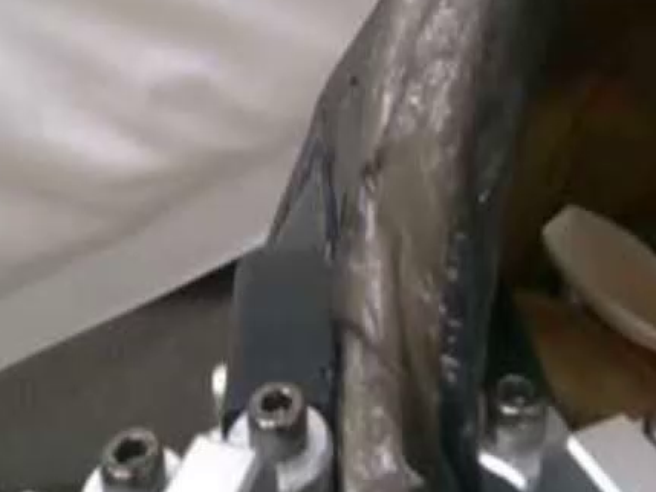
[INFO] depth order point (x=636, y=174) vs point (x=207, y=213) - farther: Point (x=207, y=213)
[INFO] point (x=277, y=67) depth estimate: 12.0 in
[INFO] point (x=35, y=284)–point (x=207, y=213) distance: 3.3 in
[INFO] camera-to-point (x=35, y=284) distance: 13.3 in
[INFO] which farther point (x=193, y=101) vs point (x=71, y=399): Point (x=71, y=399)
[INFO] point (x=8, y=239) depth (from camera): 12.5 in
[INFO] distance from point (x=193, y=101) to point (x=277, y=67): 1.4 in
